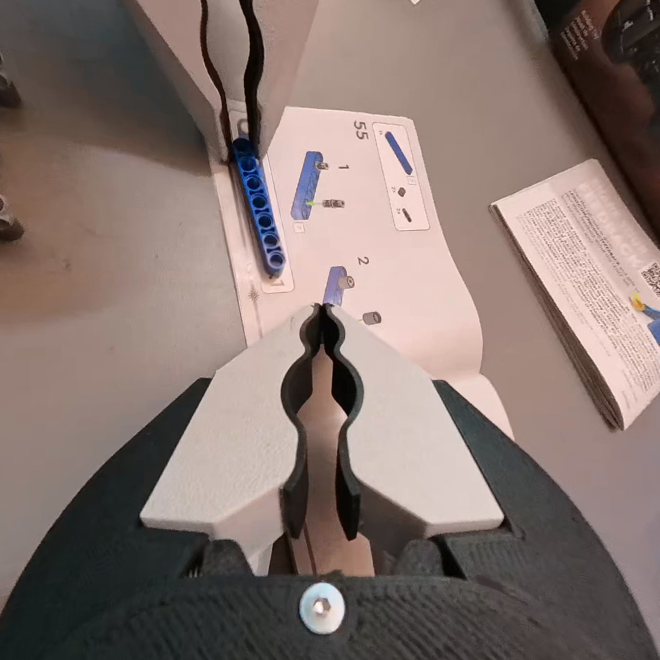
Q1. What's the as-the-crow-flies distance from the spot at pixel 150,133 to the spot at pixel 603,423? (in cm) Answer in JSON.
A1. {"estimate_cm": 25.2}

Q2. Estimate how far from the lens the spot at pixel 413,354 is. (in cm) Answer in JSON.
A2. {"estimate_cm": 16.4}

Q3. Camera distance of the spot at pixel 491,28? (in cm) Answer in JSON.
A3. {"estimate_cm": 24.3}

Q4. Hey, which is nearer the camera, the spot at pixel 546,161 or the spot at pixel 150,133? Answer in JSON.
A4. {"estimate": "spot at pixel 150,133"}

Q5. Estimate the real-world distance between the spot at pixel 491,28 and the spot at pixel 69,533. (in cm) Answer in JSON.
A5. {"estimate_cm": 31.7}

